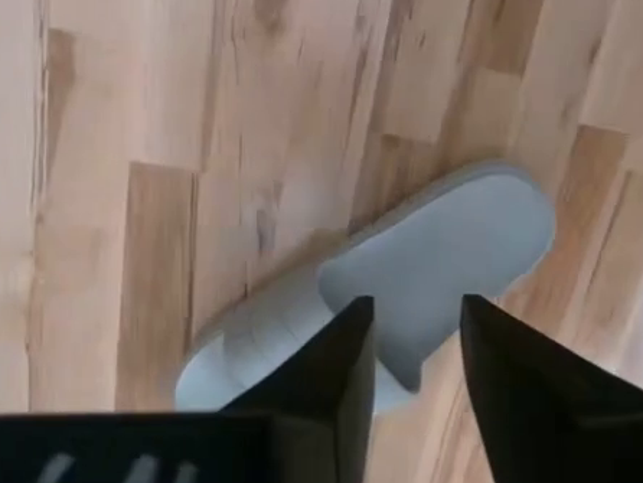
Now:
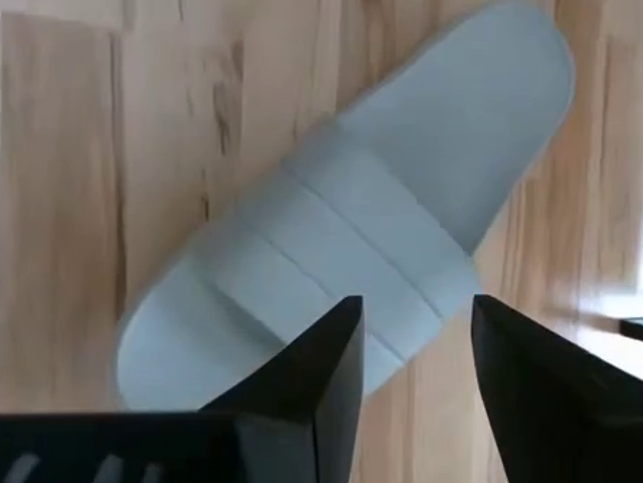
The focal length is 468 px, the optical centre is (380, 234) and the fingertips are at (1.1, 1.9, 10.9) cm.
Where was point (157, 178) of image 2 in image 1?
[215, 267]
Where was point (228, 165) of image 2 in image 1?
[262, 261]
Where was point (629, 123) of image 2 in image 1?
[633, 249]
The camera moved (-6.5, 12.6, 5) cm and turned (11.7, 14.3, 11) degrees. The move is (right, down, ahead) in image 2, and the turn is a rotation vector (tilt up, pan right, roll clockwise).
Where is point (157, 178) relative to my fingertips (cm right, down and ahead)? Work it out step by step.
In image 1: (215, 267)
Lens distortion: small
With the camera's turn undone = (215, 267) rotated by (-11.7, -14.3, -11) degrees = (78, 427)
Disparity in y = 427 − 178 = 249 px
Pixels from centre = 427 − 234 = 193 px
Depth = (focal length × move down − pixels from centre × move ahead) / disparity = (468 × 12.6 − 193 × 5) / 249 = (5896.8 − 965) / 249 = 4931.8 / 249 = 19.8 cm
Right of the camera = (x − centre x) × depth / focal length = (157 − 380) × 19.8 / 468 = -9.4 cm
Down from the camera = (y − centre y) × depth / focal length = (178 − 234) × 19.8 / 468 = -2.4 cm
Offset = (right, down, depth) − fingertips = (-9.4, -2.4, 19.8) − (1.1, 1.9, 10.9) = (-10.5, -4.3, 8.9) cm
Between the fingers? no
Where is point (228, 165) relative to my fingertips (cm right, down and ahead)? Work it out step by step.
In image 1: (262, 261)
Lens distortion: small
With the camera's turn undone = (262, 261) rotated by (-11.7, -14.3, -11) degrees = (137, 405)
Disparity in y = 405 − 165 = 240 px
Pixels from centre = 405 − 234 = 171 px
Depth = (focal length × move down − pixels from centre × move ahead) / disparity = (468 × 12.6 − 171 × 5) / 240 = (5896.8 − 855) / 240 = 5041.8 / 240 = 21.0 cm
Right of the camera = (x − centre x) × depth / focal length = (228 − 380) × 21.0 / 468 = -6.8 cm
Down from the camera = (y − centre y) × depth / focal length = (165 − 234) × 21.0 / 468 = -3.1 cm
Offset = (right, down, depth) − fingertips = (-6.8, -3.1, 21.0) − (1.1, 1.9, 10.9) = (-7.9, -5.0, 10.1) cm
Between the fingers? no
